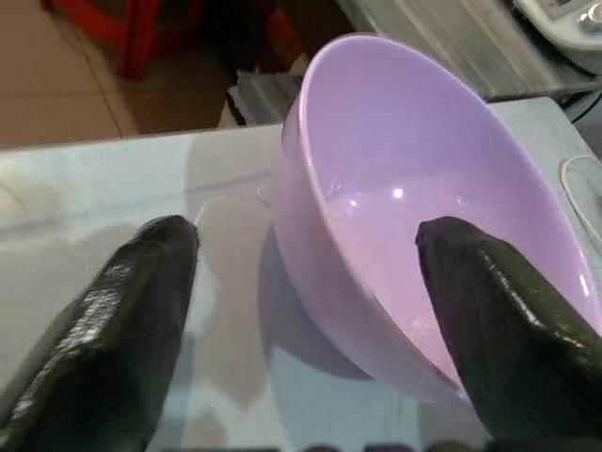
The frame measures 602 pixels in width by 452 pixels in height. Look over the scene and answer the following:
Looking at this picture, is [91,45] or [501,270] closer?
[501,270]

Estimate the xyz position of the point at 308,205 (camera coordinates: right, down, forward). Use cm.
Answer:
(0.2, -0.3, 9.4)

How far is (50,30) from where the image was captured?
0.976 metres

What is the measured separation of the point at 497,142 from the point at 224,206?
0.132 m

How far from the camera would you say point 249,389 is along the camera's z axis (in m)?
0.128

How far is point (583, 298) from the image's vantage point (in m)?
0.160

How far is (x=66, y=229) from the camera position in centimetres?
12.3

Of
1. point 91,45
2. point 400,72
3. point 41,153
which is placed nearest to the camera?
point 41,153

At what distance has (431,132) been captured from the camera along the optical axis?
18.4cm

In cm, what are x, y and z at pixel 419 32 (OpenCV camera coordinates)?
(10.1, -15.9, 32.5)

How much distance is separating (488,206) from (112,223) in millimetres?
170

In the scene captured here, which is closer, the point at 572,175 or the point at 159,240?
the point at 159,240

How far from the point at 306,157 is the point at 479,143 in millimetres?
128

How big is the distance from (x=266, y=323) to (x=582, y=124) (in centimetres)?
48.1

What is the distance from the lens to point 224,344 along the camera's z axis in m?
0.130

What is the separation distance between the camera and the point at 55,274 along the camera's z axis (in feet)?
0.379

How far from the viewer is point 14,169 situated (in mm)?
124

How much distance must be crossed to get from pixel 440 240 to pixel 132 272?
6.7cm

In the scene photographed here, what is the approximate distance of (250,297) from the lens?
142 millimetres

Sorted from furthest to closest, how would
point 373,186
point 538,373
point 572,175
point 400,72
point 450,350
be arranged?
point 572,175 → point 373,186 → point 400,72 → point 450,350 → point 538,373

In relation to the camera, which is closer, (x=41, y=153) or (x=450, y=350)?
(x=450, y=350)

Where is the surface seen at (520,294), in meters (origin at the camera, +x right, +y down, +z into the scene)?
(0.038, 0.013, 0.065)

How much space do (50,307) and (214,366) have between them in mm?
52
